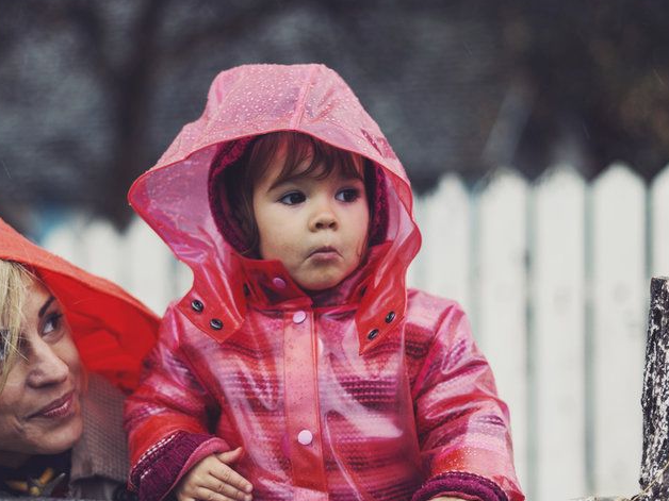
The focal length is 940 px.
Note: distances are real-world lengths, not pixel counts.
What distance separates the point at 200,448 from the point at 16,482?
19.5 inches

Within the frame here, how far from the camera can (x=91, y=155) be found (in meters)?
12.5

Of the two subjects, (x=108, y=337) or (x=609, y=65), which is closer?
(x=108, y=337)

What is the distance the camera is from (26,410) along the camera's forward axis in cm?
165

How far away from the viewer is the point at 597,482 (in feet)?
15.6

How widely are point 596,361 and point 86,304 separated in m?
3.40

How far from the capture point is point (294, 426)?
170 cm

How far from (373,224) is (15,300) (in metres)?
0.69

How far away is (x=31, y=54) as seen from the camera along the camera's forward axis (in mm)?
8966

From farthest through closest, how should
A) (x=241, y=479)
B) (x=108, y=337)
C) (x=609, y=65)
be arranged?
(x=609, y=65), (x=108, y=337), (x=241, y=479)

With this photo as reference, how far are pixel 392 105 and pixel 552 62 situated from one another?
3102 mm

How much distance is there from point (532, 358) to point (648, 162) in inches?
466

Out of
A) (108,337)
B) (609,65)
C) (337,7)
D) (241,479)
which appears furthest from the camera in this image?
(609,65)

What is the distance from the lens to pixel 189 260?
186 cm

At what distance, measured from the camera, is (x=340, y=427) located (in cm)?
171

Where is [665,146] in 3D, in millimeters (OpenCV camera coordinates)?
(4977, -1572, 14661)

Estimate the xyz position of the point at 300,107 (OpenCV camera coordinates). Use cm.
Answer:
(-6, -26, 170)

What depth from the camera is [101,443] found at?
5.94 feet

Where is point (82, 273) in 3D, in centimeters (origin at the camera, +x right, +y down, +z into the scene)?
(-49, 5, 181)

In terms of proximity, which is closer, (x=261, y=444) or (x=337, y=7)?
(x=261, y=444)

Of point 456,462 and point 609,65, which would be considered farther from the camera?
point 609,65

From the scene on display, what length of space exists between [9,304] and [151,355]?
0.34m

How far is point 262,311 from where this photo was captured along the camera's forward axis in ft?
5.80
